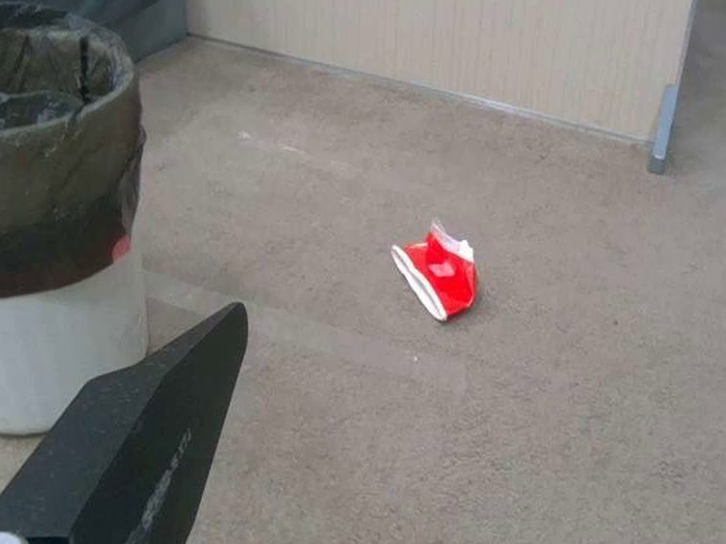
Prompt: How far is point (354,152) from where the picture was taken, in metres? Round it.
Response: The camera is 1.28 metres from point (354,152).

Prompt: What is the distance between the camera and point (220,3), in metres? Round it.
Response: 1.73 metres or so.

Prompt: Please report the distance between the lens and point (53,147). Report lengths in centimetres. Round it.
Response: It's 59 centimetres away.

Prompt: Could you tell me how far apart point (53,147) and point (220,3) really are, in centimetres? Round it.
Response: roughly 123 centimetres

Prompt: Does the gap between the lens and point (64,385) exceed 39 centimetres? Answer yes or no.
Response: yes

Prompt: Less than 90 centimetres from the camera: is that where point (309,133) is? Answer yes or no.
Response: no

